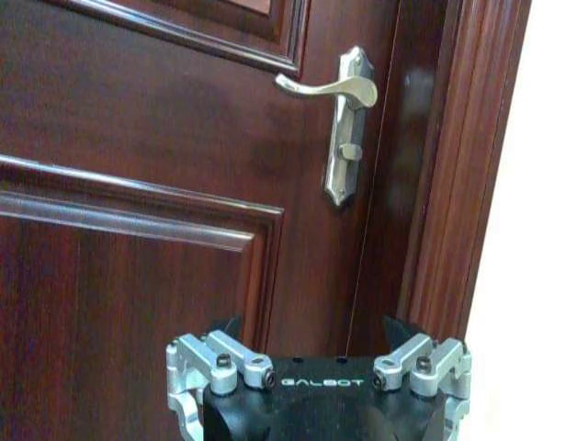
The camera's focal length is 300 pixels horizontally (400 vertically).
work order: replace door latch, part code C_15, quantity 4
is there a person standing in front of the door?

no, there's nobody in view.

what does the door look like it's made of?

dark reddish-brown wood

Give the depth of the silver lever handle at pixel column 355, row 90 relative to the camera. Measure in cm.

34.2 cm

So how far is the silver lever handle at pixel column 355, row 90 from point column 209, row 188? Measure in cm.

19.9 cm

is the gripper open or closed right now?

the gripper is open, with its two fingers spread wide apart.

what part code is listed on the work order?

C_15

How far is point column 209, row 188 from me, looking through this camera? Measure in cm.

37.7 cm

